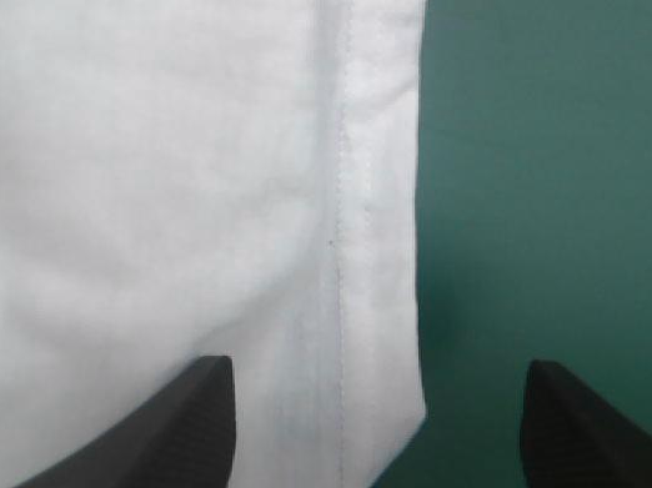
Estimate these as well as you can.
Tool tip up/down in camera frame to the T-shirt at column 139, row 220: up
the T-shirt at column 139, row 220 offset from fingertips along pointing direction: 1.0 cm
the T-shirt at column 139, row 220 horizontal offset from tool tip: left by 4.6 cm
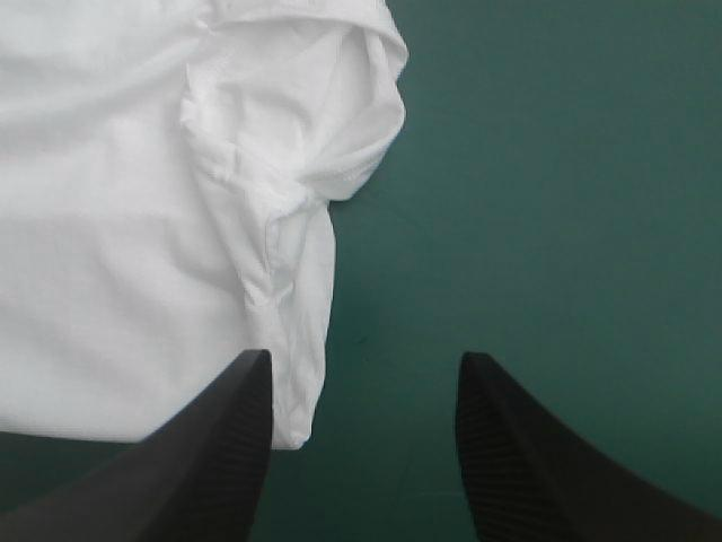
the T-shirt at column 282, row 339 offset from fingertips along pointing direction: 15.3 cm
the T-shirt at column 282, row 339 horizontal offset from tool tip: left by 4.2 cm
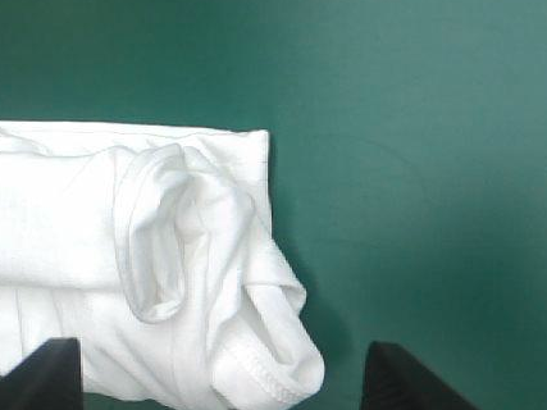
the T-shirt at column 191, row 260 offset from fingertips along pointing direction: 11.7 cm
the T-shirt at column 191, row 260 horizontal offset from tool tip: left by 1.1 cm
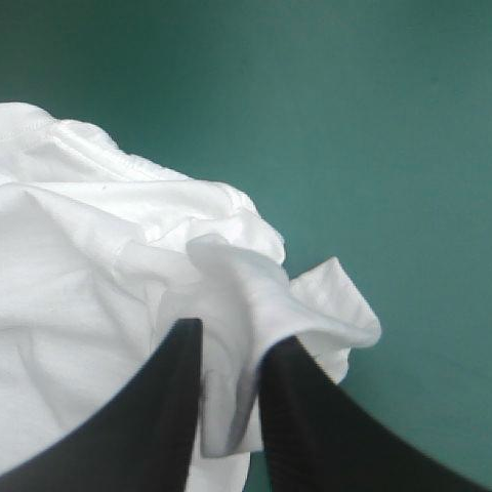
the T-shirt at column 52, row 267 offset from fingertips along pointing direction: 10.4 cm
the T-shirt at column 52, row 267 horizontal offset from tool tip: left by 7.9 cm
